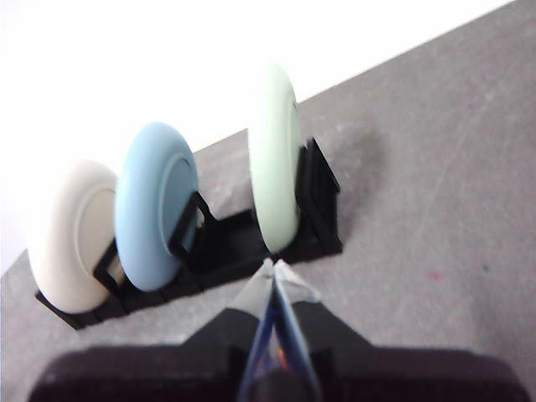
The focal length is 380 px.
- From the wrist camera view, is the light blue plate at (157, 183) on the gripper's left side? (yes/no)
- Yes
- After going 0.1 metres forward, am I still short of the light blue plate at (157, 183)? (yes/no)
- Yes
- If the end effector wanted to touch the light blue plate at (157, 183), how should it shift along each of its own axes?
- 0.120 metres left, then 0.053 metres down, then 0.253 metres forward
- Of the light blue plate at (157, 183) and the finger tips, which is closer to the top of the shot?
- The light blue plate at (157, 183)
